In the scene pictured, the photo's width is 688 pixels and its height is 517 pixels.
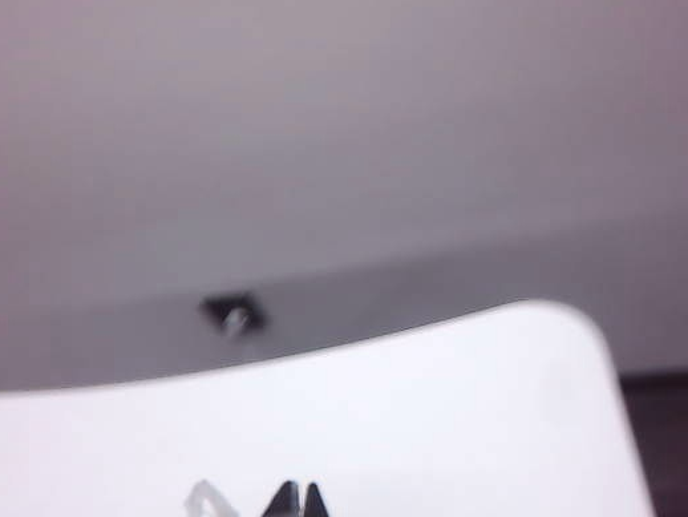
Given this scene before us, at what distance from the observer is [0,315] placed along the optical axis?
1074mm

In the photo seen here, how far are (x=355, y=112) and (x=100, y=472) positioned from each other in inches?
18.00

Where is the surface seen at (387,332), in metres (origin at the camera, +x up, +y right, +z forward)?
(-0.124, 0.072, 1.000)

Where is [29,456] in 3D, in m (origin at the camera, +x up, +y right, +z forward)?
(-0.165, -0.262, 0.511)

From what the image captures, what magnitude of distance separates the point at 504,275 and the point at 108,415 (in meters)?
0.57

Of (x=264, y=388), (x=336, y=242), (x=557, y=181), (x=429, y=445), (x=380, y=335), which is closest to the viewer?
(x=429, y=445)

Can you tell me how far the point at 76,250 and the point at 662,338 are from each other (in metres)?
0.93

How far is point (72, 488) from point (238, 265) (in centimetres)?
47.4

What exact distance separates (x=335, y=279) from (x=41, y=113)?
0.45 metres

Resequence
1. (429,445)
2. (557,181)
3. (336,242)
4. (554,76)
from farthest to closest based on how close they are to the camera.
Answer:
(336,242), (557,181), (554,76), (429,445)

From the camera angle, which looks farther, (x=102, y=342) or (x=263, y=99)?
(x=102, y=342)

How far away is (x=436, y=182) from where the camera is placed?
0.77 metres

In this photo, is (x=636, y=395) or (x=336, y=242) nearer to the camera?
(x=336, y=242)

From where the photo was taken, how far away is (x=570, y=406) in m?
0.39

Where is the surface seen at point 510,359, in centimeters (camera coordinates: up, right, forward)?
(-7.1, 11.7, 42.3)

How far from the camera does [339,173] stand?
772mm

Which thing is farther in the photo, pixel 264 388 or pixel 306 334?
pixel 306 334

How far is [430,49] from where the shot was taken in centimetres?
64.6

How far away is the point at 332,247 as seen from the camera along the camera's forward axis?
869mm

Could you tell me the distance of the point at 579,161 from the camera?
0.72 meters

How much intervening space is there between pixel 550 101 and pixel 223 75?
0.37 meters

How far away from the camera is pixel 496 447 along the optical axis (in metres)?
0.38

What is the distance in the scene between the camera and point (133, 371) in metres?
1.17
